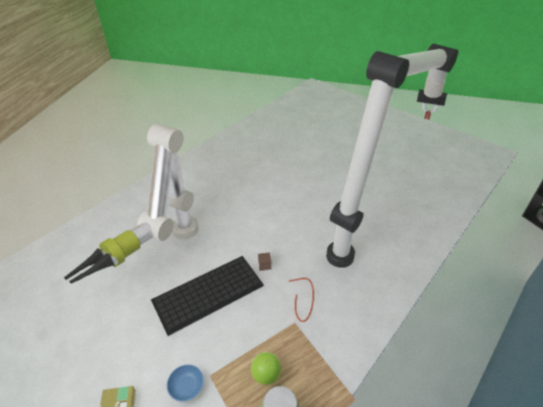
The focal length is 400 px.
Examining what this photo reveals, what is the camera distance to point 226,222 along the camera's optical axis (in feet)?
4.563

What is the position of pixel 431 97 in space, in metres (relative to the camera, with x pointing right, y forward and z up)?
(0.502, 1.255, 0.333)

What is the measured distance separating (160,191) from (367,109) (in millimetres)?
579

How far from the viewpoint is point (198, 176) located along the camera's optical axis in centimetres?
157.6

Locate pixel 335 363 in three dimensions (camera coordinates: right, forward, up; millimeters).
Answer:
(162, 1024, -405)

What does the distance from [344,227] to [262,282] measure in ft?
0.958

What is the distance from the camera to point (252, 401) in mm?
957

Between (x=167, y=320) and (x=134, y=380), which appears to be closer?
(x=134, y=380)

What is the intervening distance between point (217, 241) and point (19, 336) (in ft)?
1.975

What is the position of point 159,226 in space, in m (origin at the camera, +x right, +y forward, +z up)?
(-0.297, 1.066, -0.060)

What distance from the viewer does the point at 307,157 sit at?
1.656 m

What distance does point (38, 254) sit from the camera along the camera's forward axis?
129.6 cm

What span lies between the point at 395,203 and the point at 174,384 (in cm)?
93.7

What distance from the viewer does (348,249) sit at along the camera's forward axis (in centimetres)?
121.3

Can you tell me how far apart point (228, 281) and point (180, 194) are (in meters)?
0.301

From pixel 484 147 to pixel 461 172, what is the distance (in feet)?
0.730

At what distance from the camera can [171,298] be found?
3.770ft

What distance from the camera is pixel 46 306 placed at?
1155 millimetres

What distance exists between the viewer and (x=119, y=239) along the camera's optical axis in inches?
40.08
